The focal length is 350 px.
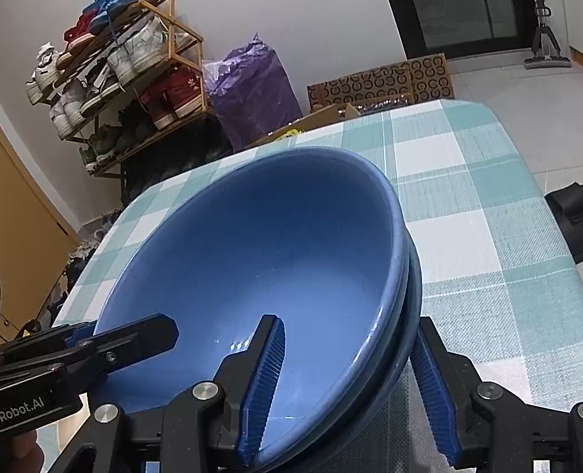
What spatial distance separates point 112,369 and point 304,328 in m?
0.106

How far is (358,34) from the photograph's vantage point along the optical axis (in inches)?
38.98

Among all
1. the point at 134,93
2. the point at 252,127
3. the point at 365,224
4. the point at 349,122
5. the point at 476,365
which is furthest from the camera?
the point at 134,93

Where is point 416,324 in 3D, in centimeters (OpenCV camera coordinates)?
(3.9, 2.8, 10.1)

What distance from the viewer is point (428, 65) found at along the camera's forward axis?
38.25 inches

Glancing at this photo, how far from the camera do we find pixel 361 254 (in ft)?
0.560

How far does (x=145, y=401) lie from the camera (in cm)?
15.0

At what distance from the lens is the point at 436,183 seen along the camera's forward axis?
1.050 ft

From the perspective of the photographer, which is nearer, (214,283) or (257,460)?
(257,460)

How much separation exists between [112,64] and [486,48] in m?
1.716

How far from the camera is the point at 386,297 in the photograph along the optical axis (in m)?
0.092

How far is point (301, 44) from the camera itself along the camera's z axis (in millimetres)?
1050

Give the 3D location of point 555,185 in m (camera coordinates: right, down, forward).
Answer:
(0.743, -0.152, 0.772)

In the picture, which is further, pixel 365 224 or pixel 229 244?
pixel 229 244

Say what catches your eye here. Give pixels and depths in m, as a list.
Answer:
- checked worktop (487,256): 0.234 m
- stacked blue bowls (273,256): 0.215 m

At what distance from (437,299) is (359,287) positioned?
92 millimetres

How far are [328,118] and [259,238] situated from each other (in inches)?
33.69

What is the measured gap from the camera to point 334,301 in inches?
7.23
